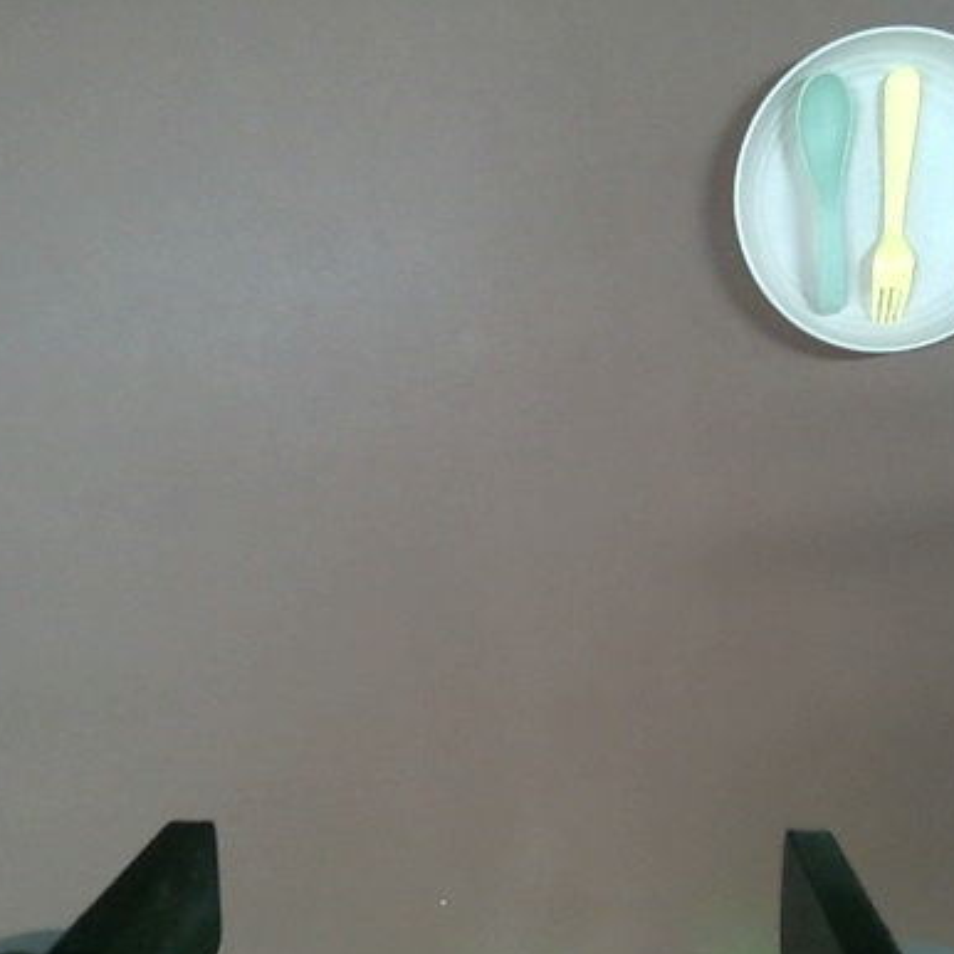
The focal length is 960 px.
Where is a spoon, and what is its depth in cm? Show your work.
Location: (826, 97)
Edges: (825, 72), (825, 312)
Size in pixels = 312 - 72 = 240 px
Actual size ≈ 14.9 cm
Depth = focal length · actual size / size in pixels = 960 · 14.9 / 240 = 59.6 cm
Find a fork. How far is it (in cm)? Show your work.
Location: (903, 90)
Edges: (889, 323), (905, 69)
Size in pixels = √((905 - 889)² + (323 - 69)²) = 255 px
Actual size ≈ 15.9 cm
Depth = focal length · actual size / size in pixels = 960 · 15.9 / 255 = 59.9 cm
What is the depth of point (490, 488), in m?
0.677
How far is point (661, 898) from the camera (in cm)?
74.0
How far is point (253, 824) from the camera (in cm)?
73.7
